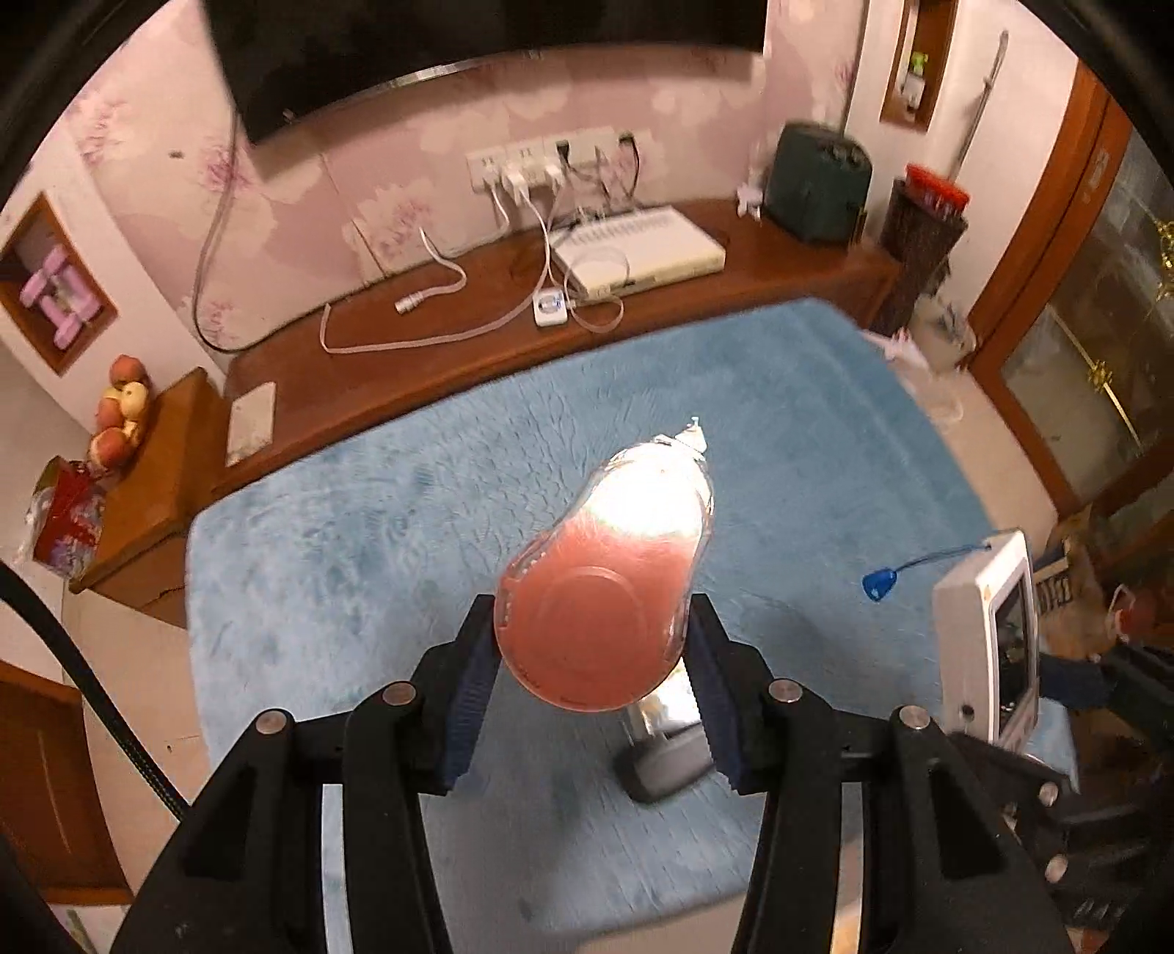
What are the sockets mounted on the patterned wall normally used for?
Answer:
Supplying electrical power
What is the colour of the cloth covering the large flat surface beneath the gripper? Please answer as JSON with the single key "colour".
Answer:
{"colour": "blue"}
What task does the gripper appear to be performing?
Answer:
Holding a bottle-like object
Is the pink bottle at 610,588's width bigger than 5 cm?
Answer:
No
